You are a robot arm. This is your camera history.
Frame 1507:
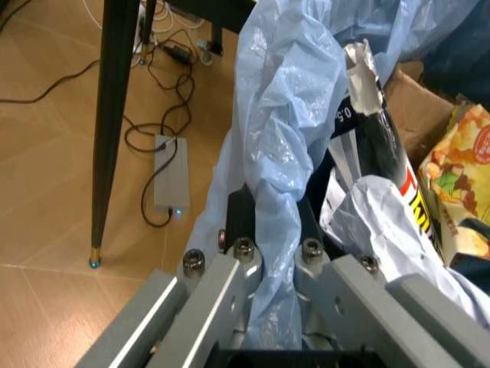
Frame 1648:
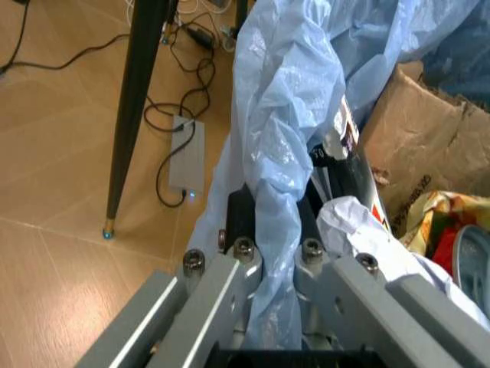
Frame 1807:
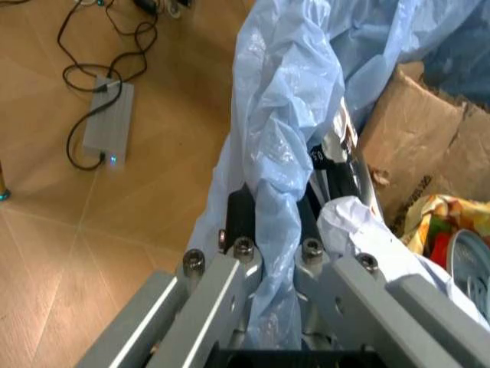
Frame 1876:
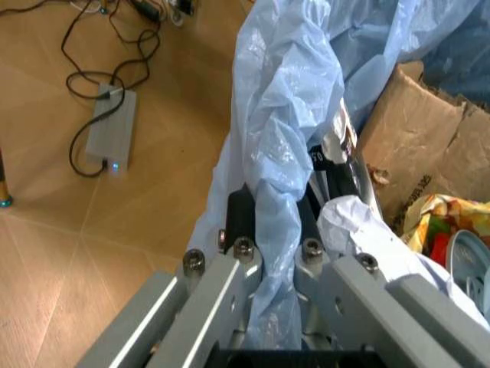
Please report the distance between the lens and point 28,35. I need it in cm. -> 96.7 cm
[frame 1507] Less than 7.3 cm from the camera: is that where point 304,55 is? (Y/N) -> N
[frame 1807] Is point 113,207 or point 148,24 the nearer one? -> Point 113,207
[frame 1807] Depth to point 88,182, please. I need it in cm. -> 84.2 cm
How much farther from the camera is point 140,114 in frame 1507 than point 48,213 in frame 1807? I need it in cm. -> 34.0 cm
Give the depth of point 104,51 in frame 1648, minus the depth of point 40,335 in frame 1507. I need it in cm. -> 39.7 cm
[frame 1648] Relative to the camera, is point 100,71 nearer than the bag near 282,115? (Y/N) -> N
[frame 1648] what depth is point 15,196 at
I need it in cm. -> 75.0 cm
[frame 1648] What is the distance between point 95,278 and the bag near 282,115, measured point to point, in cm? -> 83.6 cm
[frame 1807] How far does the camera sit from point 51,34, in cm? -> 99.4 cm
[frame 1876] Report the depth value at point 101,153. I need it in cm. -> 87.8 cm
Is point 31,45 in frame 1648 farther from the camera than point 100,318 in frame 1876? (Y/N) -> Y
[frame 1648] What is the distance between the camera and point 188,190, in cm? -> 96.1 cm
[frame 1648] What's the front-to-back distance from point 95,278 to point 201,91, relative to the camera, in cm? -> 46.0 cm
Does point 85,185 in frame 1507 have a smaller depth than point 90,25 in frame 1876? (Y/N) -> Y
